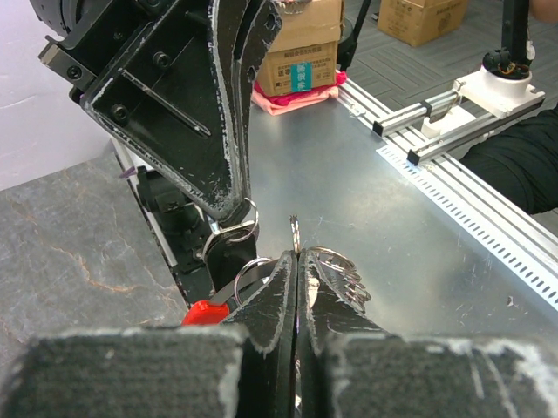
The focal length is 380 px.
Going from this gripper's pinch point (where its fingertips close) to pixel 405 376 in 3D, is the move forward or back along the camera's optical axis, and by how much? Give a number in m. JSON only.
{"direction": "back", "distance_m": 0.119}

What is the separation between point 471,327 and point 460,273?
0.299 ft

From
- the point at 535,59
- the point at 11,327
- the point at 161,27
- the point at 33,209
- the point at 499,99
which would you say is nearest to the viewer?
the point at 161,27

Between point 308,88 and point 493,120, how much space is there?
42.0 centimetres

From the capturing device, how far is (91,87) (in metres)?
0.169

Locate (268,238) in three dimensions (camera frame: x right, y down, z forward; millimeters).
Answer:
(-16, 50, 645)

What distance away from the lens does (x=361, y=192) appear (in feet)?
2.326

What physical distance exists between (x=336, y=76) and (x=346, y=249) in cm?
45.2

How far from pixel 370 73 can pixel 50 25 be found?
254.1 centimetres

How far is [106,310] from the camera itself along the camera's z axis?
570mm

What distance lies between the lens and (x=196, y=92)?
16.7 centimetres

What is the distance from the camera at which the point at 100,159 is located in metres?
0.793

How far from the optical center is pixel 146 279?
60.2 cm

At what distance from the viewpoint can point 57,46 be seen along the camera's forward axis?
16.1cm

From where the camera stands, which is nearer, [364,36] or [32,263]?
[32,263]

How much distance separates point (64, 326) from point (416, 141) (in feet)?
2.387

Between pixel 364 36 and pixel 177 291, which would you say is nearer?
pixel 177 291

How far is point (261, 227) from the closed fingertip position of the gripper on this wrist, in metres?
0.514

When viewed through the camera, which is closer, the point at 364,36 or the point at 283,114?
the point at 283,114

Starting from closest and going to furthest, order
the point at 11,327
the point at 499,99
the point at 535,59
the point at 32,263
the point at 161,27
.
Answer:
1. the point at 161,27
2. the point at 11,327
3. the point at 32,263
4. the point at 499,99
5. the point at 535,59

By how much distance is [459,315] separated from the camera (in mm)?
540

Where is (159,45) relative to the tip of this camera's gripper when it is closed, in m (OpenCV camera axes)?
(-0.060, -0.091, 0.020)

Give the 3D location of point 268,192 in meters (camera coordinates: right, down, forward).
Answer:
(-0.019, -0.030, 0.714)

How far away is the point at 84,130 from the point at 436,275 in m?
0.729

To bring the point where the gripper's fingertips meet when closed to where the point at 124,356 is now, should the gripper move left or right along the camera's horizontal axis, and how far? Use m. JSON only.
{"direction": "left", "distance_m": 0.021}

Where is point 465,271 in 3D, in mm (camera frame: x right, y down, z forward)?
(301, 101, 588)

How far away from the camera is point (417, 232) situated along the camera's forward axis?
2.107 ft
